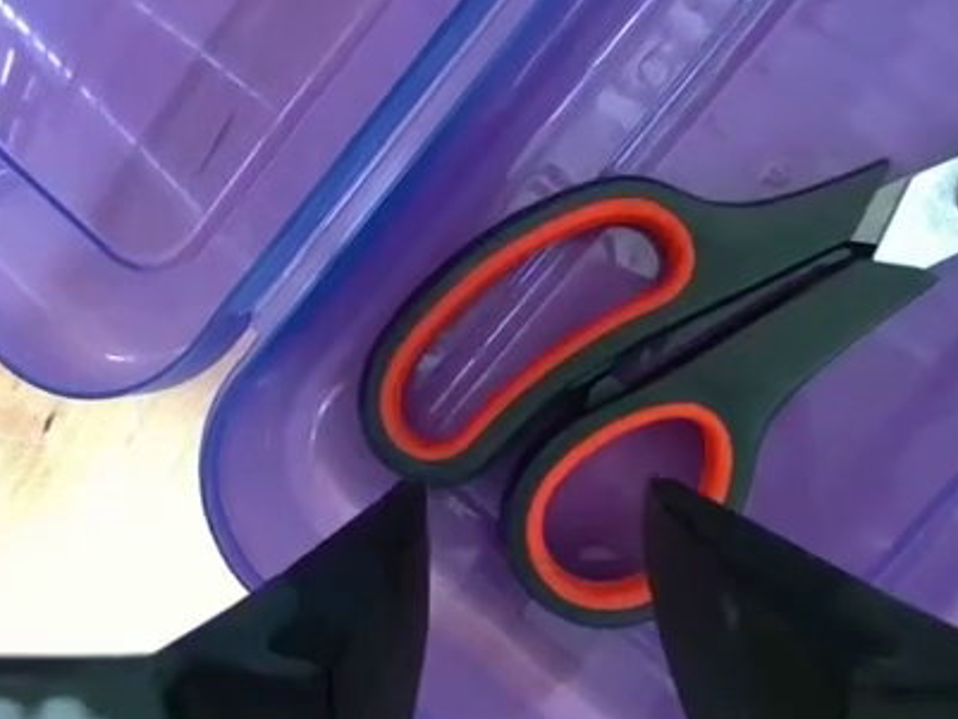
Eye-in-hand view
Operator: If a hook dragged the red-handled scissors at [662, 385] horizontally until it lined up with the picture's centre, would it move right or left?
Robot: left
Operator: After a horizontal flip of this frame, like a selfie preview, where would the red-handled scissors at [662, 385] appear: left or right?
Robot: left
